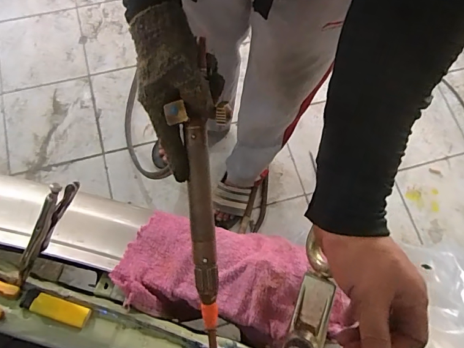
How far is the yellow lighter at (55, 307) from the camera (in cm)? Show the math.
Opposite edges: (24, 297), (88, 319)
Physical span ≈ 8.1 cm
Span in the image = √((88 − 24)² + (319 − 297)²) = 68 px
Focal length ≈ 370 px
Depth = focal length × physical span ÷ span in the image = 370 × 8.1 ÷ 68 = 44.1 cm
